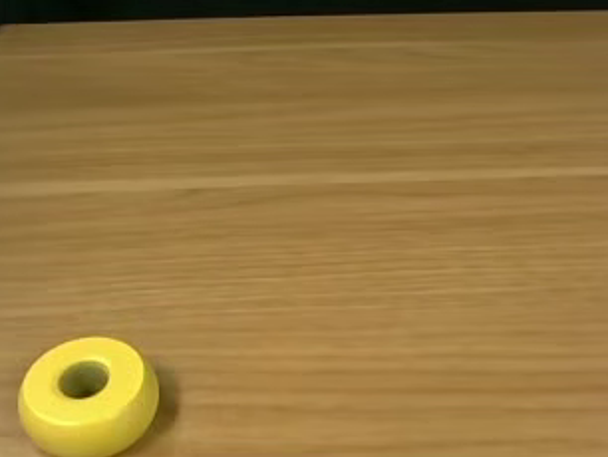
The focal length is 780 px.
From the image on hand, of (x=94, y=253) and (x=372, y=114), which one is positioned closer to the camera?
(x=94, y=253)

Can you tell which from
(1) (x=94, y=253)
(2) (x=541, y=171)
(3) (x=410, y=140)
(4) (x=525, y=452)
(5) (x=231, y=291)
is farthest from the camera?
(3) (x=410, y=140)

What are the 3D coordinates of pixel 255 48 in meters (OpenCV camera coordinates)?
(-0.035, -0.127, 0.555)

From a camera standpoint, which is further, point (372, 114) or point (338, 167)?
point (372, 114)

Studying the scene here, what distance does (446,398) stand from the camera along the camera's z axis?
0.952 feet

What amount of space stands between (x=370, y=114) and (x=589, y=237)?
0.159 m

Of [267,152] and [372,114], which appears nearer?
[267,152]

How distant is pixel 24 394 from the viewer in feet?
0.869

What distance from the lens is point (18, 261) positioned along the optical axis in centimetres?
35.9

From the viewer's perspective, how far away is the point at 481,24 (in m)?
0.590

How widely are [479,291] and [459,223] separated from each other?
51 mm

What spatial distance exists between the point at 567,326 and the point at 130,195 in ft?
0.734

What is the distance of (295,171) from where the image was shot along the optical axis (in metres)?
0.421

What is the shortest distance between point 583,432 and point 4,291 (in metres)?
0.248

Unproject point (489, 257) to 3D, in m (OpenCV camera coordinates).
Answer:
(0.086, 0.014, 0.360)

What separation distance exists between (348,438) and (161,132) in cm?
24.6

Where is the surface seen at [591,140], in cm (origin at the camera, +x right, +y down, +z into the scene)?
(16.4, -5.0, 44.8)

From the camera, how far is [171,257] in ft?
1.184

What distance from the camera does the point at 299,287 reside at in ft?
1.125

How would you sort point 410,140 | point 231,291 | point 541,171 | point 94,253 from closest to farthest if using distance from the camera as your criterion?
point 231,291 < point 94,253 < point 541,171 < point 410,140

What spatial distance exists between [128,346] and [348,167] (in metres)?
0.184

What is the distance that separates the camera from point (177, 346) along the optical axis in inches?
12.32

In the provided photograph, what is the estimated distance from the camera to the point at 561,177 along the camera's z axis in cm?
41.6
